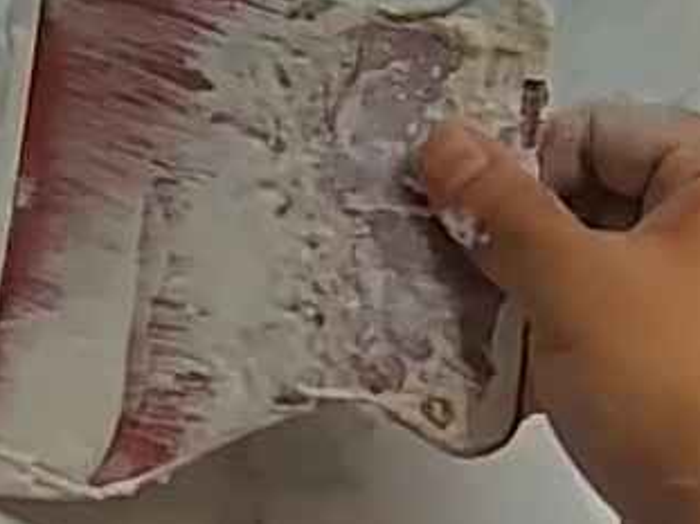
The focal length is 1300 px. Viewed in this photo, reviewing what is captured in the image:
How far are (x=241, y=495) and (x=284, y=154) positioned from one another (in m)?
0.077

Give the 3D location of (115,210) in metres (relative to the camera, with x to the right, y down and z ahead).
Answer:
(-0.046, -0.010, 0.265)

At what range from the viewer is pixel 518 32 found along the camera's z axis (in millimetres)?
260

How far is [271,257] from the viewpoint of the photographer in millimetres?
263

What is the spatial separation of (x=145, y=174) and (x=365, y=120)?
0.045 m

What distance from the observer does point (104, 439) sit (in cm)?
26.0

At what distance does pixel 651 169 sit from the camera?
24.5 centimetres

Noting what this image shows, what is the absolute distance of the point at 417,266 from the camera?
0.261m

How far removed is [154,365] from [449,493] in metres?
0.090

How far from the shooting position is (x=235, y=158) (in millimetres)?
265

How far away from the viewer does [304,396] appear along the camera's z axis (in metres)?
0.259

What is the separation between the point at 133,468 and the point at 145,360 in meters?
0.021

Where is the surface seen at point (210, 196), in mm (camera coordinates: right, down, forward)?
(-28, -13, 265)

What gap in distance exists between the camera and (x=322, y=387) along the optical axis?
0.850 ft

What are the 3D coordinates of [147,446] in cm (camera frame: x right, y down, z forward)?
(-3.9, 3.6, 26.0)

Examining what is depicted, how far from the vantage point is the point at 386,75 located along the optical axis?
26.4 centimetres
